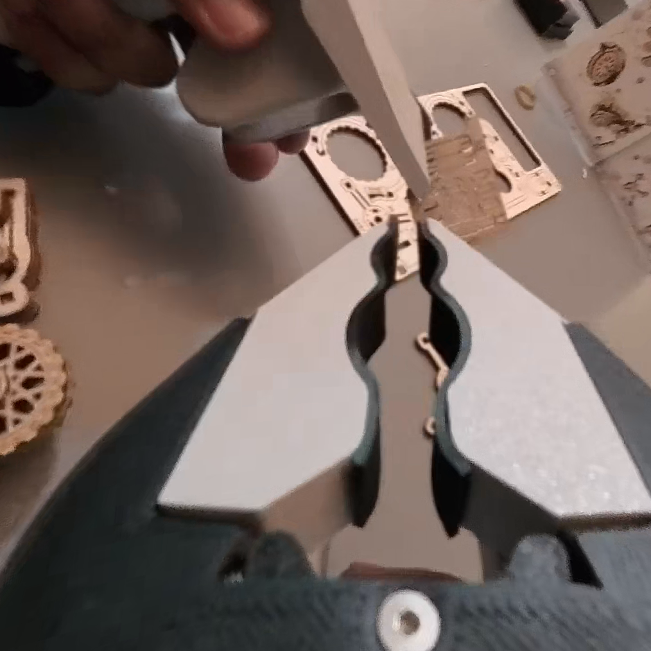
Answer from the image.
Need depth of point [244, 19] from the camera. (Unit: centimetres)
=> Estimated at 13.8 centimetres.
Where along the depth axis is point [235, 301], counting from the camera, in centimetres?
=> Looks like 20.2 centimetres.
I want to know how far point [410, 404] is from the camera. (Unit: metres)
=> I'd estimate 0.212 metres.
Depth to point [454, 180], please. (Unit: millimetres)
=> 153 millimetres or so.
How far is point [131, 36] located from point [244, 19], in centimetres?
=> About 4.6 centimetres apart.
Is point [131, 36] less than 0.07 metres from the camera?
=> nope
